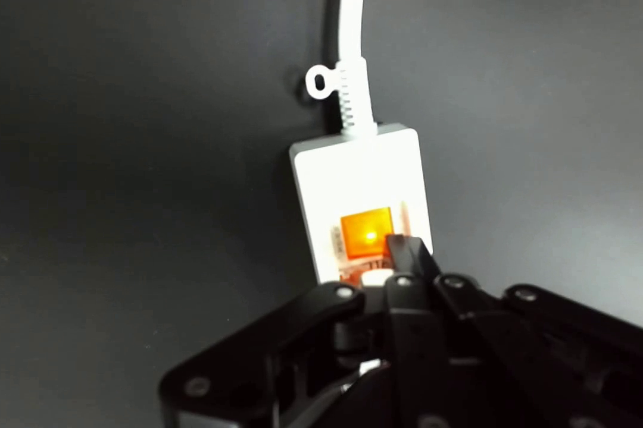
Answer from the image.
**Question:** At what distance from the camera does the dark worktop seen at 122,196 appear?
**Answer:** 19.5 centimetres

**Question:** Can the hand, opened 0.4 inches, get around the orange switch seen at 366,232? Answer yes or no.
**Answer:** no

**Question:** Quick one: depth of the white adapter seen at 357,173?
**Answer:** 17.1 centimetres

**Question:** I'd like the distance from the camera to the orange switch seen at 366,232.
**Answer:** 17.7 centimetres

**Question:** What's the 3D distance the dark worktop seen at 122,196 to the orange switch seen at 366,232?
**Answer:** 10.9 centimetres

